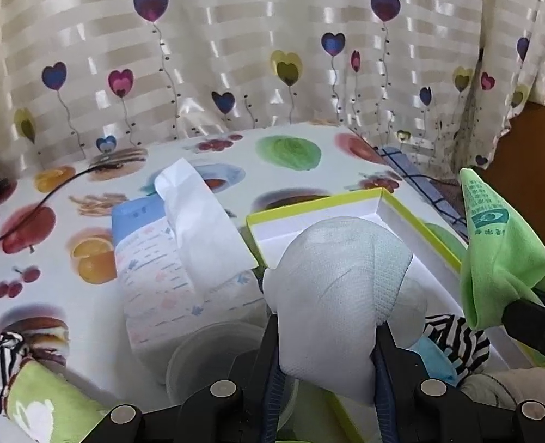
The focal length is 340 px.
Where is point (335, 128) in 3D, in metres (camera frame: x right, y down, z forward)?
(0.096, -0.148, 0.514)

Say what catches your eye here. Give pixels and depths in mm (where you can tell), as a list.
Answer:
- rolled green towel [53, 406]
- clear plastic tub [211, 357]
- fruit-print tablecloth [53, 216]: 349 mm
- tissue pack [173, 259]: 202 mm
- white mesh cloth [342, 281]
- black-and-white striped cloth [456, 338]: 192 mm

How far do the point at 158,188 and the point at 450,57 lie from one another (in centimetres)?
75.7

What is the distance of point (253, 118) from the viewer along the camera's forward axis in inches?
24.92

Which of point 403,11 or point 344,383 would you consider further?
point 403,11

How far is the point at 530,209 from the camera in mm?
763

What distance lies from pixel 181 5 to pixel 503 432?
62.7 centimetres

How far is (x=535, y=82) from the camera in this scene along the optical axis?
2.086ft

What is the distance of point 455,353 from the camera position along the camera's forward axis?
0.596 ft

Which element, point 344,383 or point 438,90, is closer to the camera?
point 344,383

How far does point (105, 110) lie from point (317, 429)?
55.6 cm

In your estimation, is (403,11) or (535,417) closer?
(535,417)

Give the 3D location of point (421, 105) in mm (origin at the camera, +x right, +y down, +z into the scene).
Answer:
(350, -286, 719)

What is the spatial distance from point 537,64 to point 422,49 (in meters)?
0.344

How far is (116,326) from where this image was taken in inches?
9.55

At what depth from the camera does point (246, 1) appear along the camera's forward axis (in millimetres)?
490

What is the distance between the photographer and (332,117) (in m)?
0.654

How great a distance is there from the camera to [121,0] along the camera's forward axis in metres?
0.430
